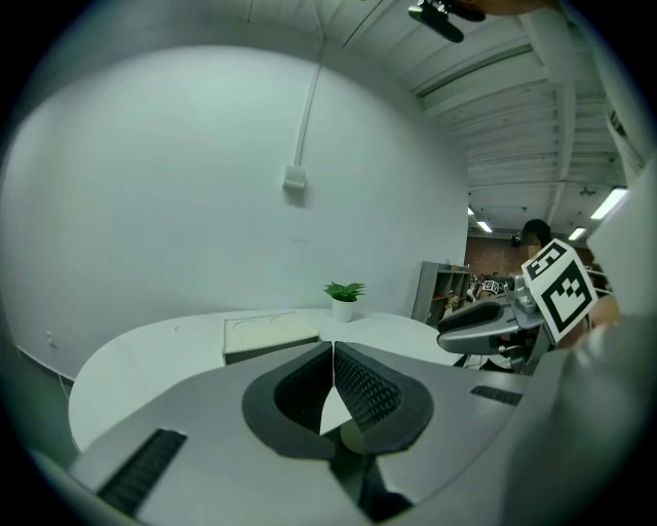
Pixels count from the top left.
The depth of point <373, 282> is 826 millimetres.
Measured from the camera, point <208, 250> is 462 millimetres away.
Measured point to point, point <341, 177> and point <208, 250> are 598 millimetres apart.
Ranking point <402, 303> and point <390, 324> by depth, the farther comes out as point <402, 303>.
